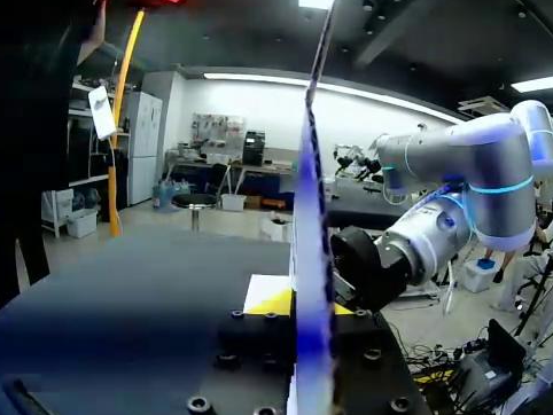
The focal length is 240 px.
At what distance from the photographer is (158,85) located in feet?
13.436

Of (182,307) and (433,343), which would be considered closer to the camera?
(182,307)

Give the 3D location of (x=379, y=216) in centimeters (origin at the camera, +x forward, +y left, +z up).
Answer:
(130.3, -58.6, -5.1)

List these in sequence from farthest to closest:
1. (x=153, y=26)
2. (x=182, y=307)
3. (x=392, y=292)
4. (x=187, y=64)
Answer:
(x=187, y=64)
(x=153, y=26)
(x=182, y=307)
(x=392, y=292)

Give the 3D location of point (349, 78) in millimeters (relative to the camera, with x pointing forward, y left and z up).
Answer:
(4226, -1416, 2608)

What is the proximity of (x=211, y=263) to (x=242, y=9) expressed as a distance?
384.6cm

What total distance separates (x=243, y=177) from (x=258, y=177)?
0.916 ft

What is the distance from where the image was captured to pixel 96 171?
2.747 metres

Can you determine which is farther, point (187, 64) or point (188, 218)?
point (187, 64)

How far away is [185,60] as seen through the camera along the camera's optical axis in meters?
4.093

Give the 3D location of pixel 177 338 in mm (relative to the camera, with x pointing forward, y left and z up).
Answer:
(289, 145, -186)

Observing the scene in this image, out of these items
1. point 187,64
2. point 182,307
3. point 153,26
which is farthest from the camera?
point 187,64

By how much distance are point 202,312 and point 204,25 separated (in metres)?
4.543

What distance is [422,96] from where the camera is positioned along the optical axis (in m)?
4.194

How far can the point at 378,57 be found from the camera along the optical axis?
3803 millimetres

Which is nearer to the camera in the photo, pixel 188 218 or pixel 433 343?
pixel 433 343

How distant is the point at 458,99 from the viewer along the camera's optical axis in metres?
4.071

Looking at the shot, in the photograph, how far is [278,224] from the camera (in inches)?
91.02

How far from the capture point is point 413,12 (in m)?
1.748

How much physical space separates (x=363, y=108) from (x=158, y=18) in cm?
433.3

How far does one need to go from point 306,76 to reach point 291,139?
1.338 meters

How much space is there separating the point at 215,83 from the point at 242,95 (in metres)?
0.713

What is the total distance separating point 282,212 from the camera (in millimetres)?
4337
